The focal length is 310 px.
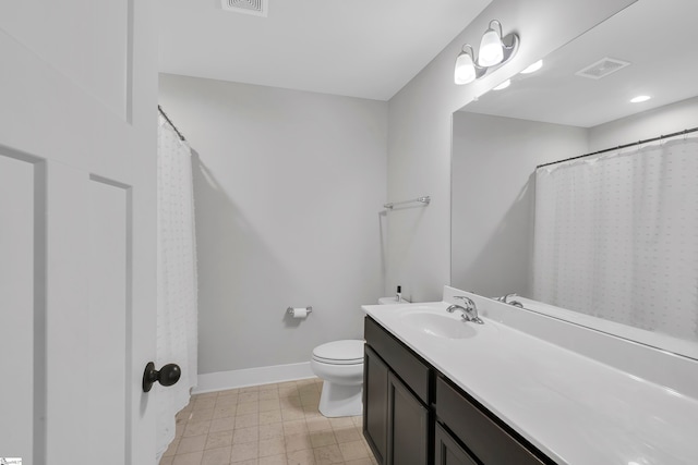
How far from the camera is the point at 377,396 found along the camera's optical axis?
1.55 metres

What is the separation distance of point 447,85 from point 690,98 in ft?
3.99

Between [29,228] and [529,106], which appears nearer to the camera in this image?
[29,228]

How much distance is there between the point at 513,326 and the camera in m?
1.40

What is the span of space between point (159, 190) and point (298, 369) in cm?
178

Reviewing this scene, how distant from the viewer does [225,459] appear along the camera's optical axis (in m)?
1.69

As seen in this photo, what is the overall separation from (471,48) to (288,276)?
2.02 metres

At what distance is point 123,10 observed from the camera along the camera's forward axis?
600 millimetres

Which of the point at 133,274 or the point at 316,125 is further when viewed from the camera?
the point at 316,125

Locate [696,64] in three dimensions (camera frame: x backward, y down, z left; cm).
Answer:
(-86, -47, -98)

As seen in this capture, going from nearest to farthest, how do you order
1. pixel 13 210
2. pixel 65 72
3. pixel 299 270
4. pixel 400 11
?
pixel 13 210 → pixel 65 72 → pixel 400 11 → pixel 299 270

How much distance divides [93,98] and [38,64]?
4.9 inches

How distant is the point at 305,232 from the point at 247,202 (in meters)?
0.54

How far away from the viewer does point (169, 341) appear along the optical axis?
1736 millimetres

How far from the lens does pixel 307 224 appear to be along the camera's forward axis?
2613 millimetres

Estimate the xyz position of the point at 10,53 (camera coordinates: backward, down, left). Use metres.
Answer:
(-0.32, -0.19, 0.36)

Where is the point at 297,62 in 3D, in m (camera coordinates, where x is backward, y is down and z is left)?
(-2.15, -1.20, 0.36)

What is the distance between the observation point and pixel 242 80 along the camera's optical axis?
240cm

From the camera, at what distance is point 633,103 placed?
1.03 metres

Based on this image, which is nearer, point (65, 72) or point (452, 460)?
point (65, 72)

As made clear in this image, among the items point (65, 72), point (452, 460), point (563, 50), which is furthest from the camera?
point (563, 50)

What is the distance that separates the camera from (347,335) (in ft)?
8.96

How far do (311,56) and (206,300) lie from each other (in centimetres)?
196
